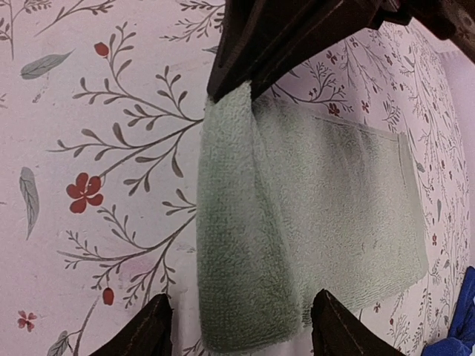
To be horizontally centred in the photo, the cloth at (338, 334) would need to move left.
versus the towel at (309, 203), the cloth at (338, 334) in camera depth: closer
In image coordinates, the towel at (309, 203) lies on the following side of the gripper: right.
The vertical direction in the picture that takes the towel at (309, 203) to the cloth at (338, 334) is down.
